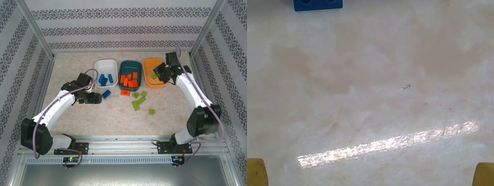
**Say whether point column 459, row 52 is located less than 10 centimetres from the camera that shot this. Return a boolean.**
false

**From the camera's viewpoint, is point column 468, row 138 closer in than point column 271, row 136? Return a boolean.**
false

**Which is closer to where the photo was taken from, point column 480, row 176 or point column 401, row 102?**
Between point column 401, row 102 and point column 480, row 176, the nearer to the camera turns out to be point column 480, row 176.

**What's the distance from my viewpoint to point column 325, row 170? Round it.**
Point column 325, row 170 sits 22 centimetres from the camera.

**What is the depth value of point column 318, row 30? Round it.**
Judging by eye, point column 318, row 30 is 19 centimetres from the camera.

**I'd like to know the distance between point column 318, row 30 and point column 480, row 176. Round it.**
Taking depth into account, point column 318, row 30 and point column 480, row 176 are 15 centimetres apart.

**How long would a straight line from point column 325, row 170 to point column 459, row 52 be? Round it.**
In the real scene, point column 325, row 170 and point column 459, row 52 are separated by 15 centimetres, point to point.

